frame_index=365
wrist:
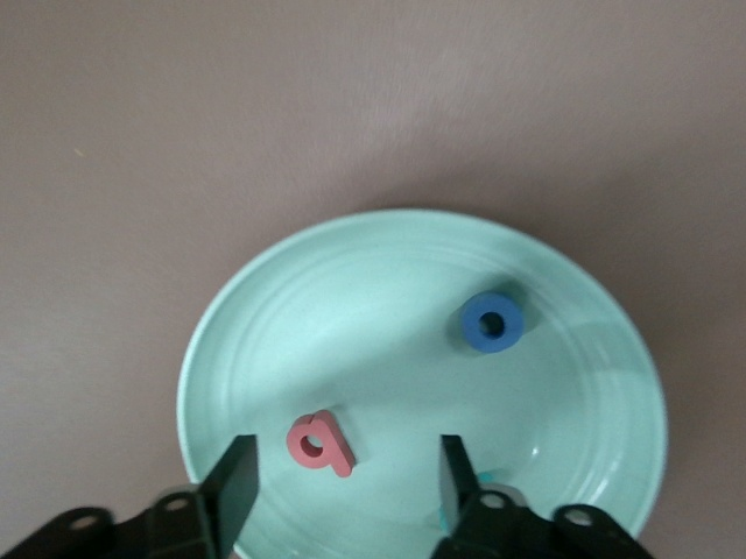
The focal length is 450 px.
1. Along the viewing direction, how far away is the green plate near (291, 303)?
19.0 cm
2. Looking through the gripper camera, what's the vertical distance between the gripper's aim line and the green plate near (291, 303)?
up 5.2 cm
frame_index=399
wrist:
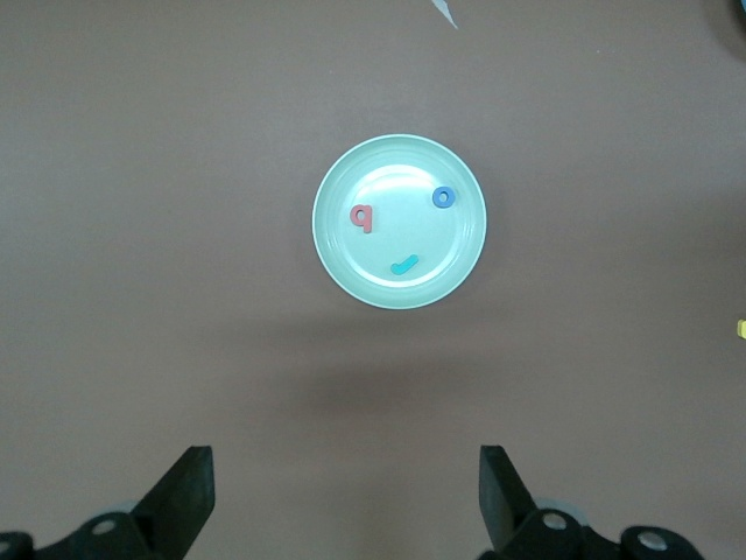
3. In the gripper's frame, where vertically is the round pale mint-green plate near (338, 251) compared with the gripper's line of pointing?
up 6.9 cm
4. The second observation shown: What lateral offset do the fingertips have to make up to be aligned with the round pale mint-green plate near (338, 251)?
left 3.5 cm
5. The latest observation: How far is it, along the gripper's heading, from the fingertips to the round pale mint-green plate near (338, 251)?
37.6 cm
